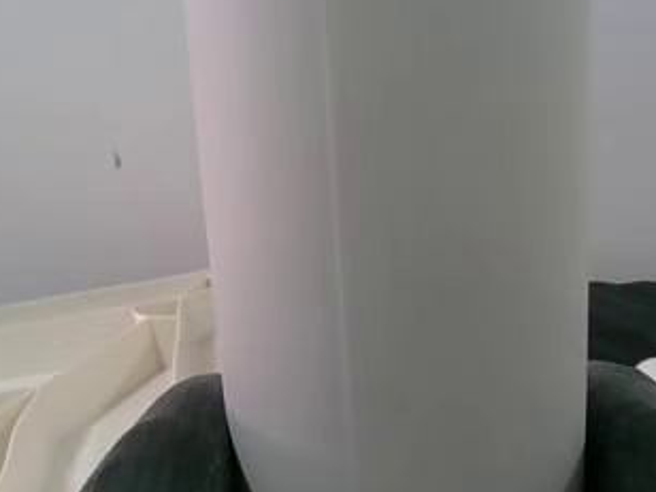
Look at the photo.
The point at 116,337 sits 505 mm from the camera.
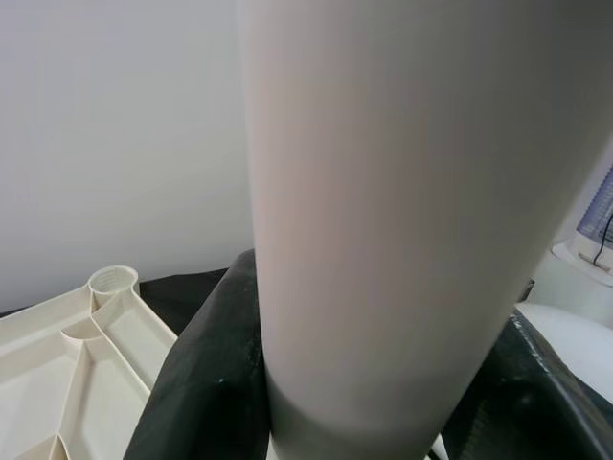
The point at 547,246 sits 54 mm from the camera.
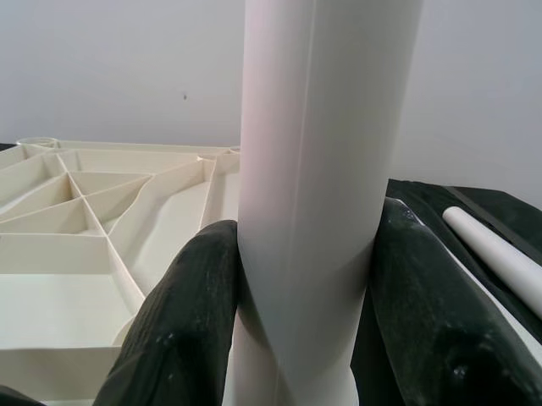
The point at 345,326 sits 82 mm from the camera.
